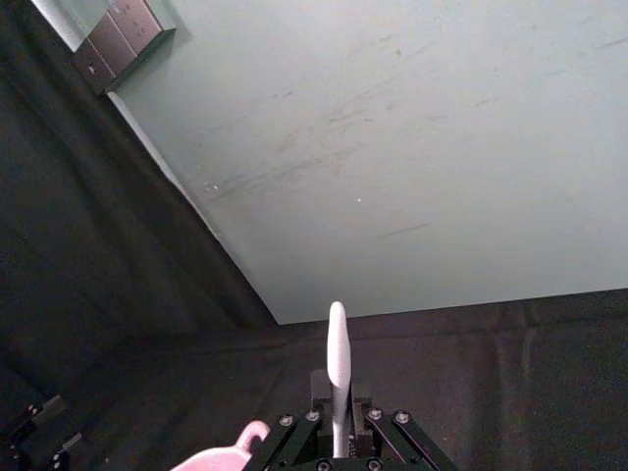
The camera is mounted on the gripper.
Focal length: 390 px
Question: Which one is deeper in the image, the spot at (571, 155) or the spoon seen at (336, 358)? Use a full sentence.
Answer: Seen from the camera, of the spoon seen at (336, 358) and the spot at (571, 155) the further one is the spot at (571, 155).

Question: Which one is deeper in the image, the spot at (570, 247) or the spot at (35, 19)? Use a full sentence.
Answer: Seen from the camera, of the spot at (35, 19) and the spot at (570, 247) the further one is the spot at (35, 19).

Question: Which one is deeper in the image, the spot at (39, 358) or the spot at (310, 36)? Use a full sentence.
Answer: Seen from the camera, of the spot at (310, 36) and the spot at (39, 358) the further one is the spot at (39, 358).

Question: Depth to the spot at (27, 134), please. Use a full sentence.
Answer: The distance between the lens and the spot at (27, 134) is 31.2 inches.

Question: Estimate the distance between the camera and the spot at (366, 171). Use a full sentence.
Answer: The image puts the spot at (366, 171) at a depth of 28.6 inches.

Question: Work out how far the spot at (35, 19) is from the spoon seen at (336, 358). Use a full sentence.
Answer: The spot at (35, 19) and the spoon seen at (336, 358) are 38.5 inches apart.

